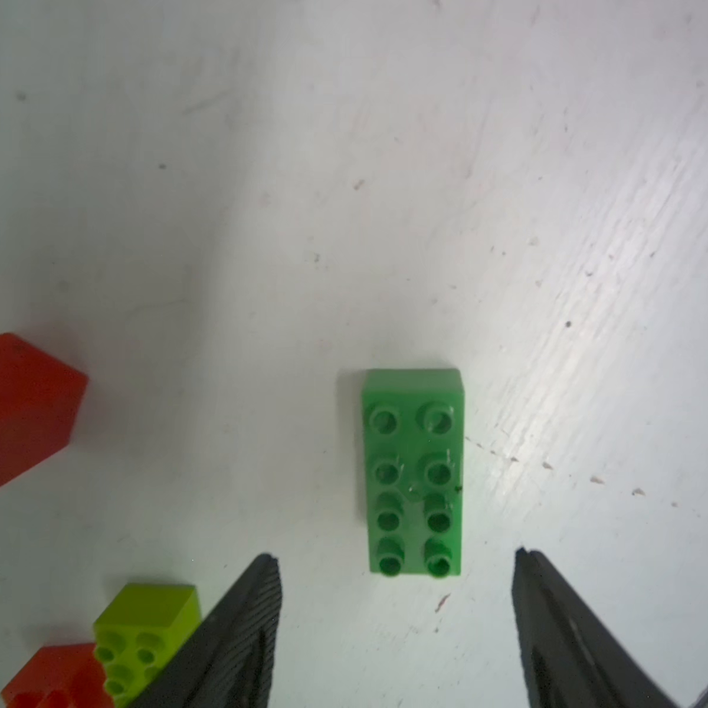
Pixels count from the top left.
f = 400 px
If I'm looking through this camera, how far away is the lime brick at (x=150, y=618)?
about 6.2 in
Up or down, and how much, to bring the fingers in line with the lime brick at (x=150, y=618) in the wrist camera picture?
2.8 in down
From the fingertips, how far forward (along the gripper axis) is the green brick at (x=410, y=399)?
about 1.5 in
